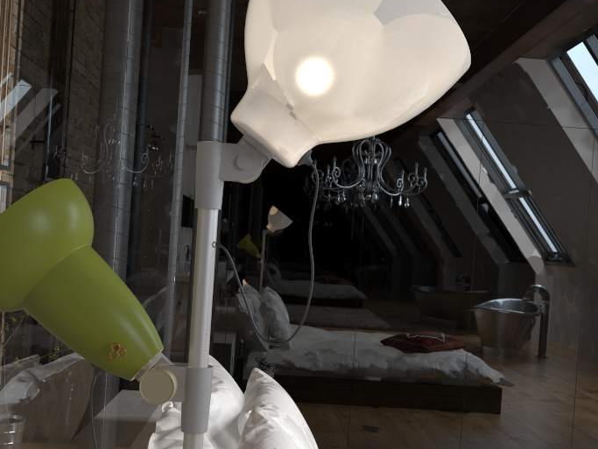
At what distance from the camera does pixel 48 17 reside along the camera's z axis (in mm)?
1426

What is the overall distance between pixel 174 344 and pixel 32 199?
370cm

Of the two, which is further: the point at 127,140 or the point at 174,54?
the point at 174,54

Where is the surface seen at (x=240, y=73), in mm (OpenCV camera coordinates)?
(-334, -858, 4480)

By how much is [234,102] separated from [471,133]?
1.38 metres

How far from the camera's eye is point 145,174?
2585mm

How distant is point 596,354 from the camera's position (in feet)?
14.8

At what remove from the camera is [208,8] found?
4.26 metres

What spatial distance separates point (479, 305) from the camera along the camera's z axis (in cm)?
450

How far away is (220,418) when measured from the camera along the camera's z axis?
222 cm

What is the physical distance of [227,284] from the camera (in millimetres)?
4452

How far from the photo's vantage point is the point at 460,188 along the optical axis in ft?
14.8

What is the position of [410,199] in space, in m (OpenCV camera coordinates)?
(0.64, -0.14, 4.50)

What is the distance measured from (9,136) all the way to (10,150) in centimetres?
2

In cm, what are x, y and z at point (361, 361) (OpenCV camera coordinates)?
(36, 80, 447)

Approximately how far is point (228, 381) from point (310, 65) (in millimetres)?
1882

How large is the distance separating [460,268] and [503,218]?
1.27ft

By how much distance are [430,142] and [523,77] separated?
2.17ft

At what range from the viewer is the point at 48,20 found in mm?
1426

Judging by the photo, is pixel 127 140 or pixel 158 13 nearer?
pixel 127 140

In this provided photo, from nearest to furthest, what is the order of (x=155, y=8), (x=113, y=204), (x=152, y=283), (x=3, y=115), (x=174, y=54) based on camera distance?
(x=3, y=115) < (x=113, y=204) < (x=155, y=8) < (x=152, y=283) < (x=174, y=54)

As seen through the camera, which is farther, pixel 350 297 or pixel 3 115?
pixel 350 297

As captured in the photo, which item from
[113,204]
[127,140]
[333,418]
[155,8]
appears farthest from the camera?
[333,418]
